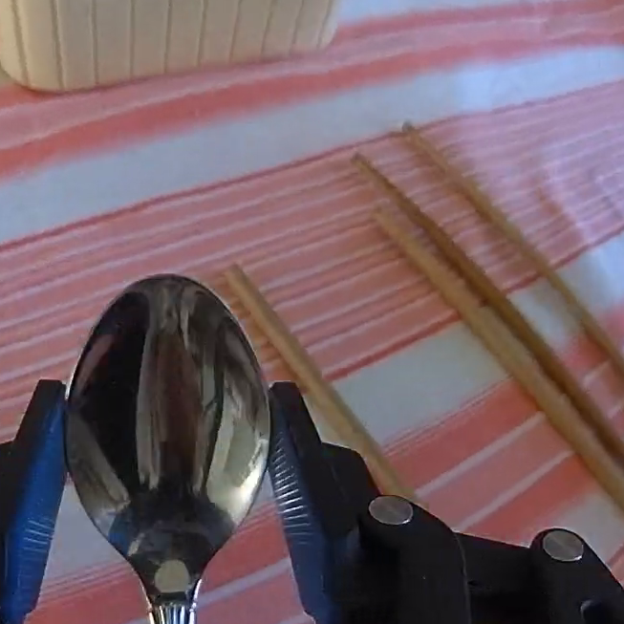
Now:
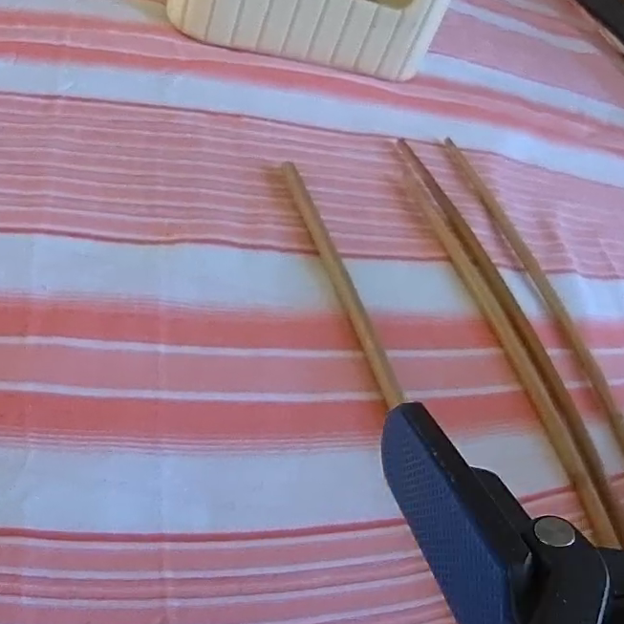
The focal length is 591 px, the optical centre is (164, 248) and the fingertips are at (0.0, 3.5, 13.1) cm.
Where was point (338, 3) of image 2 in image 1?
out of view
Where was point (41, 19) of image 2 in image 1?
out of view
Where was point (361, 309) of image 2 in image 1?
[374, 448]
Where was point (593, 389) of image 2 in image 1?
out of view
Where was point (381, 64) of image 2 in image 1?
[295, 38]
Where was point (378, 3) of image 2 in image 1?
out of view
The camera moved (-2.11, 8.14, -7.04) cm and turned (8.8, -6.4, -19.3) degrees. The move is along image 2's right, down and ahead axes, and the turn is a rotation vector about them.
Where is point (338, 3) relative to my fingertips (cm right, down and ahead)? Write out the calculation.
Same point in image 1: out of view, so can't triangulate
Estimated depth ≈ 28.9 cm
Right of the camera ≈ 9.4 cm
Down from the camera ≈ -13.2 cm
From the fingertips = (right, down, depth) − fingertips = (9.4, -13.2, 28.9) − (0.0, 3.5, 13.1) = (9.4, -16.7, 15.8) cm
Between the fingers? no
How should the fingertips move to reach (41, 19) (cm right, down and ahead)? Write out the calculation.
Same point in image 1: out of view, so can't triangulate
Estimated depth ≈ 30.2 cm
Right of the camera ≈ -6.7 cm
Down from the camera ≈ -12.6 cm
From the fingertips = (right, down, depth) − fingertips = (-6.7, -12.6, 30.2) − (0.0, 3.5, 13.1) = (-6.7, -16.1, 17.1) cm
Between the fingers? no
